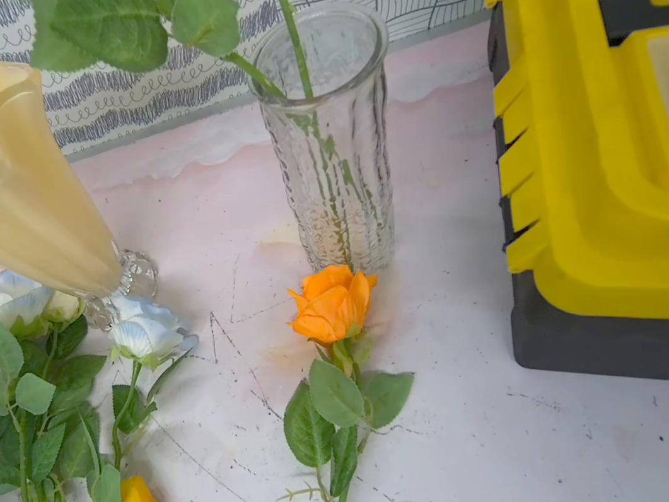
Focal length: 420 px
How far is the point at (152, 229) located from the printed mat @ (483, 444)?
37.3 cm
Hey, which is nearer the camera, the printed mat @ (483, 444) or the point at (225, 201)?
The nearer one is the printed mat @ (483, 444).
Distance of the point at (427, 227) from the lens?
Around 41.7 cm.
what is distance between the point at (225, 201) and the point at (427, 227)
~21.1 cm
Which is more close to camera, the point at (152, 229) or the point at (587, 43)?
I'd say the point at (587, 43).
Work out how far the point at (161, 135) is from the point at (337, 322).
The distance is about 36.4 cm.
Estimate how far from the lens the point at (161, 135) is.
Roughly 54.0 cm.
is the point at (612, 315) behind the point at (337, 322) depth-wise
no
